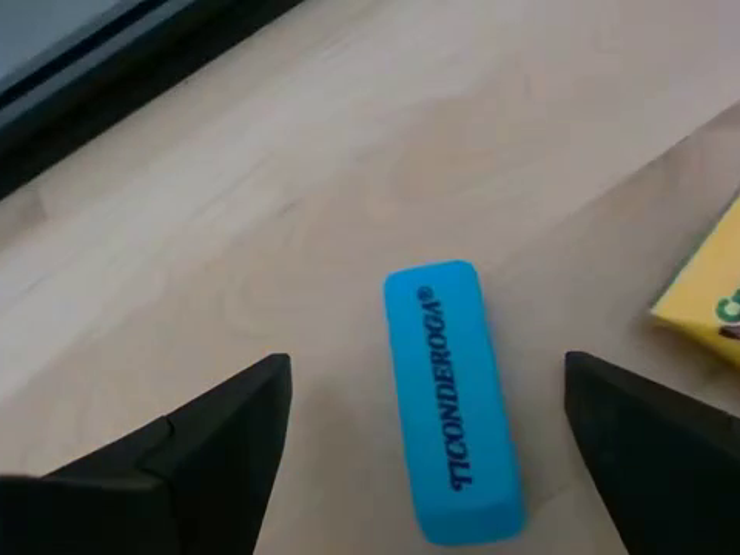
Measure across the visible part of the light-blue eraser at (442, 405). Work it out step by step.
Real size ≈ 1.9 cm
Edges: (400, 412), (503, 396)
Size in the image = √((503 - 400)² + (412 - 396)²) = 104 px
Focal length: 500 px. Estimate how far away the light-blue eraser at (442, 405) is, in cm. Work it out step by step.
Distance = focal length × real size / size in the image = 500 × 1.9 / 104 = 9.1 cm
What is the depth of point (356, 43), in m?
0.13
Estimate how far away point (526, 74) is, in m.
0.12
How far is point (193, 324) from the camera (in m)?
0.12
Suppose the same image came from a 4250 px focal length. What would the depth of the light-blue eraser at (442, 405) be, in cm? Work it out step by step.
Distance = focal length × real size / size in the image = 4250 × 1.9 / 104 = 77.6 cm
